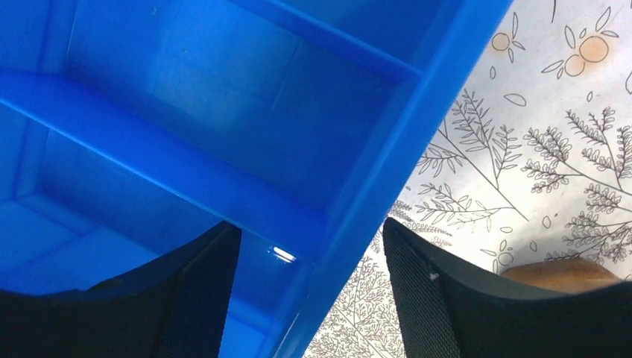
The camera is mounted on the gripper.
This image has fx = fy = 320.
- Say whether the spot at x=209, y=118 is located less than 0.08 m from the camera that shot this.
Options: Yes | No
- No
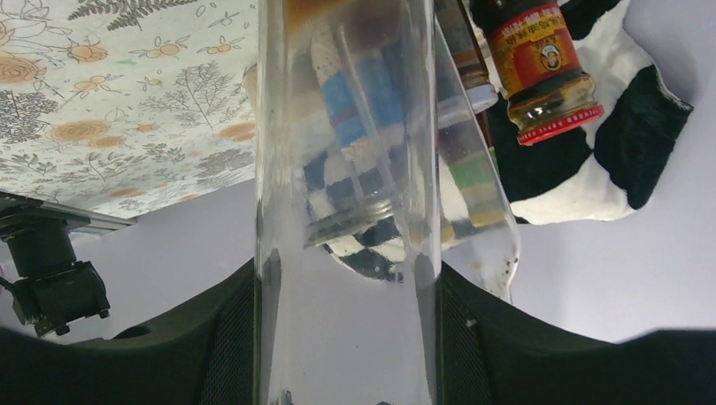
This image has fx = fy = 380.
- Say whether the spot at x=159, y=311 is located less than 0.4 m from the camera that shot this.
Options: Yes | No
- No
